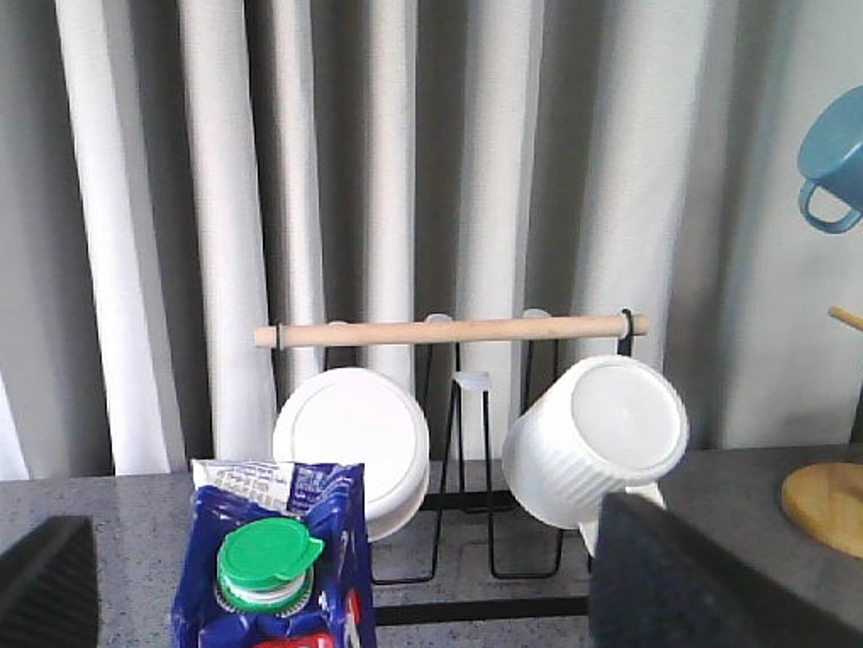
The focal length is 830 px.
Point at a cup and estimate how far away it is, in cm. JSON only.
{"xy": [851, 155], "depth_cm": 51.6}
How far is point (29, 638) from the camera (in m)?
0.086
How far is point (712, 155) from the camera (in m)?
0.650
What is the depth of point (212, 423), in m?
0.707
